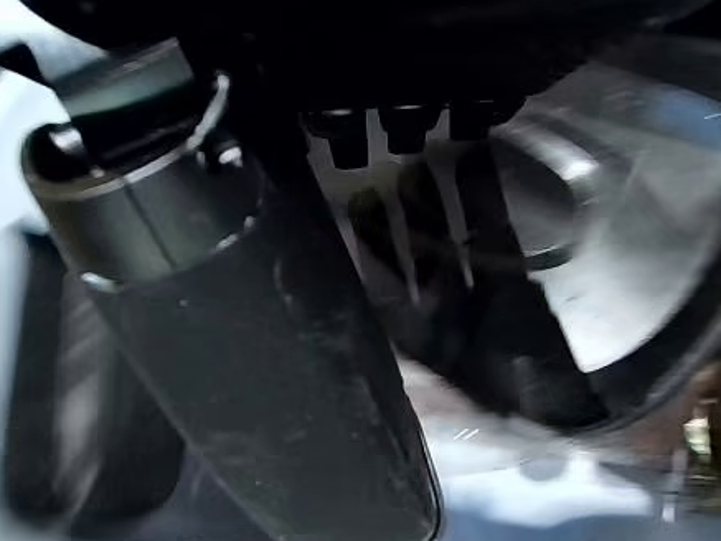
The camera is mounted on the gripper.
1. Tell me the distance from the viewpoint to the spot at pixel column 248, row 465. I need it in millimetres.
67 millimetres
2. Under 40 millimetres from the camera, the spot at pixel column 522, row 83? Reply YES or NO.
NO
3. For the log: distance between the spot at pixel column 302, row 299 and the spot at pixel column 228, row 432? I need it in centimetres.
2.1 centimetres
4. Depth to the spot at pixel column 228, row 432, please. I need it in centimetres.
6.4 centimetres
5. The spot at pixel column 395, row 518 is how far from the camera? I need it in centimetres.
7.8 centimetres
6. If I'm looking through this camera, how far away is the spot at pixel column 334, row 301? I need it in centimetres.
6.2 centimetres
